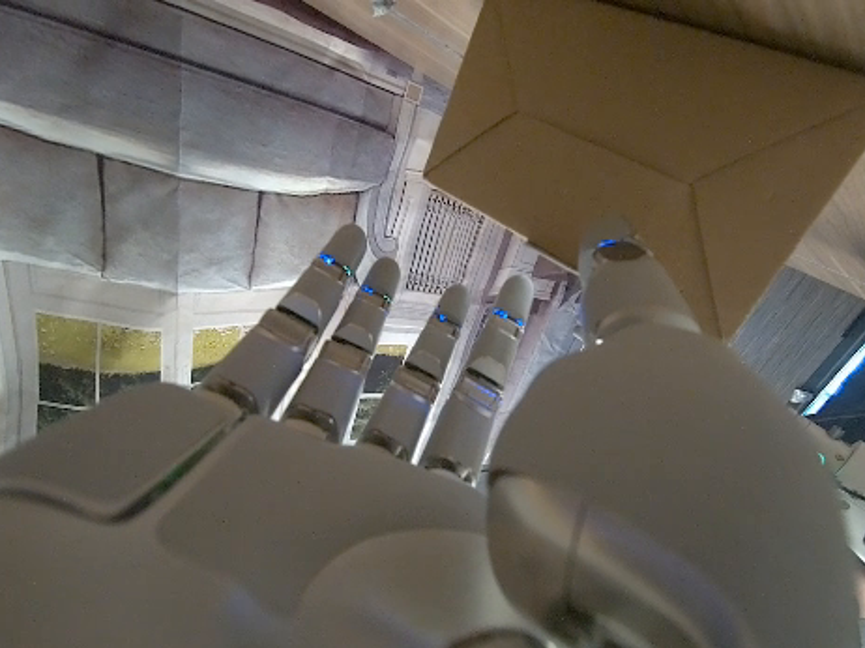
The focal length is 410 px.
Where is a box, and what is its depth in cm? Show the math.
Position in the image: (665, 132)
Endpoints: (456, 87), (816, 214)
Span in pixels = √((816 − 456)² + (214 − 87)²) = 382 px
Actual span ≈ 14.2 cm
Distance = focal length × actual span / span in pixels = 410 × 14.2 / 382 = 15.2 cm
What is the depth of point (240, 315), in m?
0.678
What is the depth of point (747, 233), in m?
0.142
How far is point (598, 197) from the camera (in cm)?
16.3
